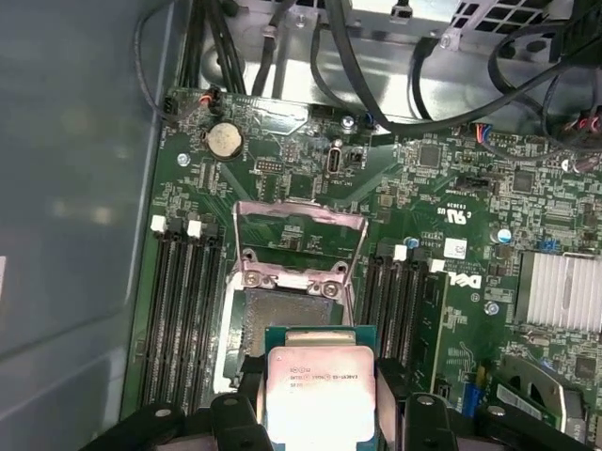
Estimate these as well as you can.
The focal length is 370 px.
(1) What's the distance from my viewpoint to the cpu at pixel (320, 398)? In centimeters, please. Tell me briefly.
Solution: I'd estimate 14.3 cm.
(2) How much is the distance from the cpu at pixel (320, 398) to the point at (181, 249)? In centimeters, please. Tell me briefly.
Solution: Roughly 12.2 cm in a straight line.
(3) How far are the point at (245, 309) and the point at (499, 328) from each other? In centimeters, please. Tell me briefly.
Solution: About 15.3 cm, straight-line.
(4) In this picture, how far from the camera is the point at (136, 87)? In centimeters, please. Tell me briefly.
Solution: The camera is 19.0 cm from the point at (136, 87).
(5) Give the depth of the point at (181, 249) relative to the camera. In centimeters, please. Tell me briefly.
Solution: Around 21.9 cm.
